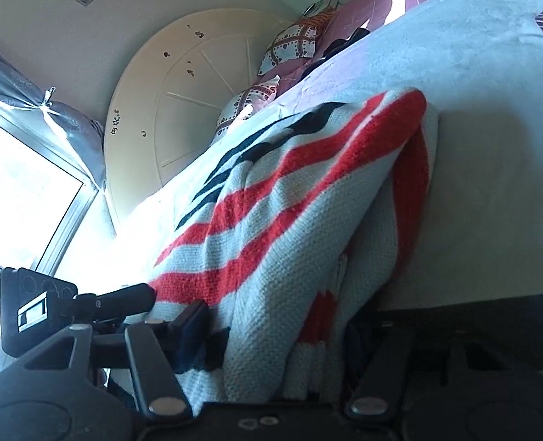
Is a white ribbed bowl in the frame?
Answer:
No
Compare point x=455, y=424 with point x=212, y=261: which one is closer to the camera?
Answer:
Point x=455, y=424
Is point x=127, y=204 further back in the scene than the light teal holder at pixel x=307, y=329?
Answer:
Light teal holder not visible
Where in the image can you see a round headboard?
Answer:
x=187, y=100
